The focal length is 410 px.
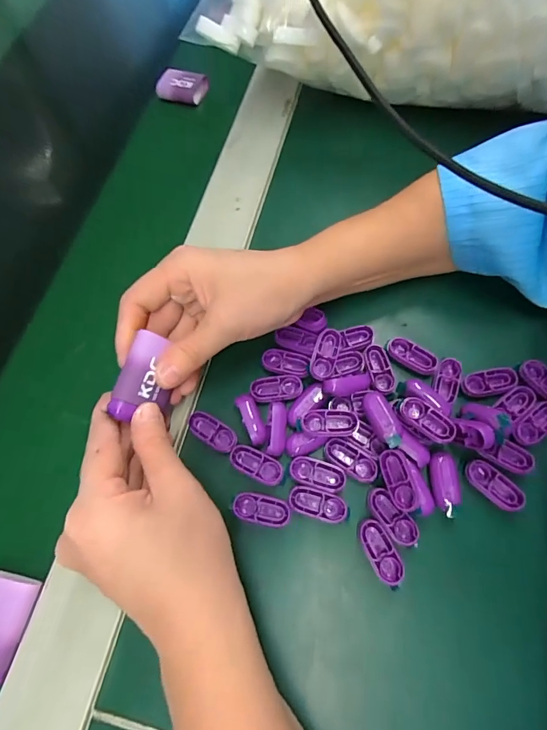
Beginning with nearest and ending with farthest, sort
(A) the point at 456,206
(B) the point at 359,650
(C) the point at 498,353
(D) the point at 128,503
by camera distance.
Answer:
(D) the point at 128,503, (B) the point at 359,650, (A) the point at 456,206, (C) the point at 498,353

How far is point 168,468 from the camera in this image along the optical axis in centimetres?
21.7

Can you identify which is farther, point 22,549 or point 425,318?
point 22,549

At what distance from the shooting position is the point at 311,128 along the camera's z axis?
0.36 m

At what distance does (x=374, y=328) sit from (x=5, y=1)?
0.70 metres

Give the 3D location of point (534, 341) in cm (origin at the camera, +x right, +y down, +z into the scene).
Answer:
(17.7, -1.6, 27.2)

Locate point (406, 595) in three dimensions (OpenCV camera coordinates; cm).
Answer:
(7.5, 12.7, 23.3)

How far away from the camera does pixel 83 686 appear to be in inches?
10.75

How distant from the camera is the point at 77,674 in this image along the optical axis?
0.900 ft

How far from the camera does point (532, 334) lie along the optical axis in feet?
0.90

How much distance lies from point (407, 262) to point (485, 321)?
0.236 ft

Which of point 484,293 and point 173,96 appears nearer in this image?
point 484,293

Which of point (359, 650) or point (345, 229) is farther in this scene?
point (345, 229)

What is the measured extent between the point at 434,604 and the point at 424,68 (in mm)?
366

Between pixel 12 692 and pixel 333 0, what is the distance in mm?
476

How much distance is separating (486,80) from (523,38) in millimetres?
40

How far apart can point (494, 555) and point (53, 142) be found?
3.186ft

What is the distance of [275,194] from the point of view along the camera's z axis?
36.6 centimetres

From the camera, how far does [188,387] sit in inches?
10.19

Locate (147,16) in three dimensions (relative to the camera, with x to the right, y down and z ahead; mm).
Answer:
(-437, -1230, 1414)

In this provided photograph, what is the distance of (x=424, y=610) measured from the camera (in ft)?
0.76

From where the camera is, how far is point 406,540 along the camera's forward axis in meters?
0.23

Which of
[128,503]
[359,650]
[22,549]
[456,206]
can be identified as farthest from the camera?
[22,549]
